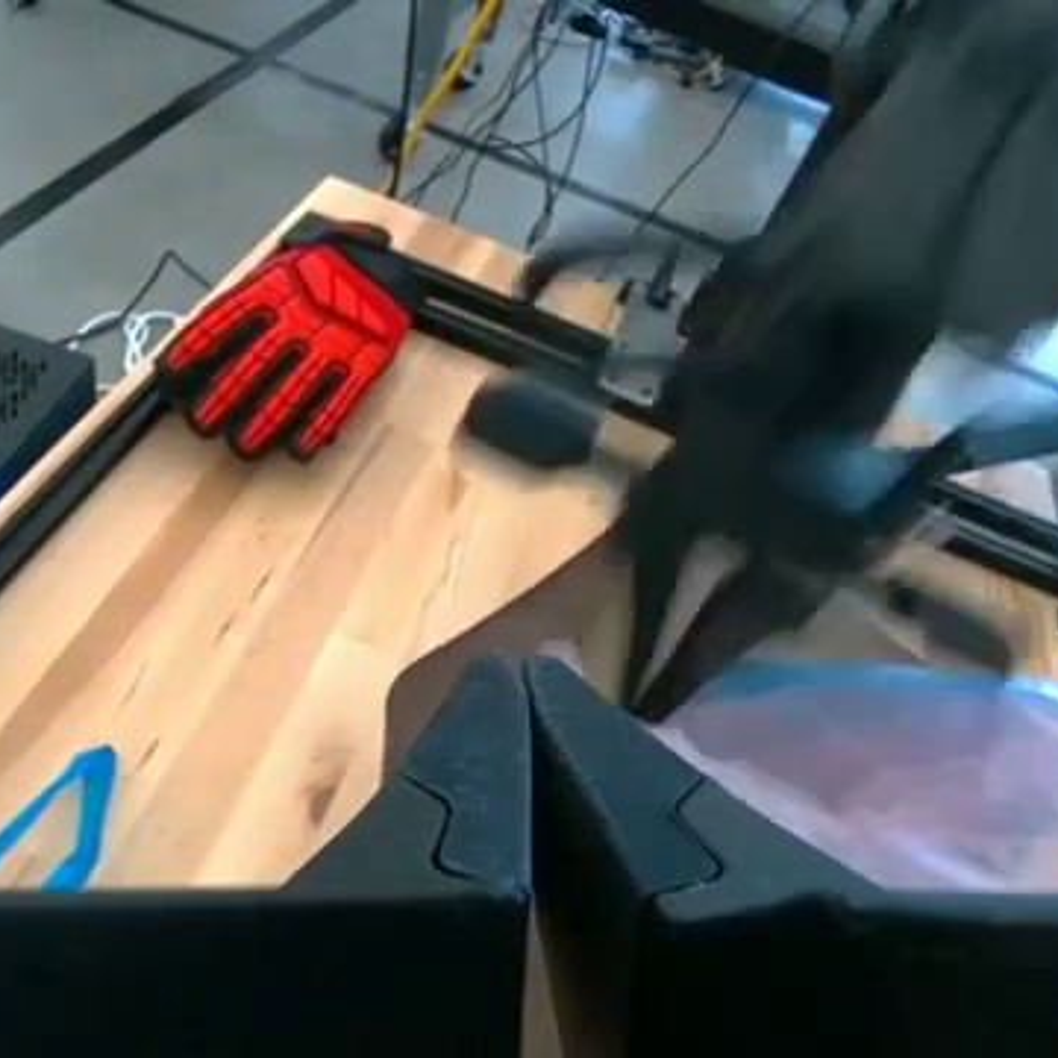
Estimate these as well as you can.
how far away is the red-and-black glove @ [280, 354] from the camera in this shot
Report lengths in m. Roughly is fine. roughly 0.66 metres
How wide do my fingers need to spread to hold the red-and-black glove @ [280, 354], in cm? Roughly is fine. roughly 12 centimetres
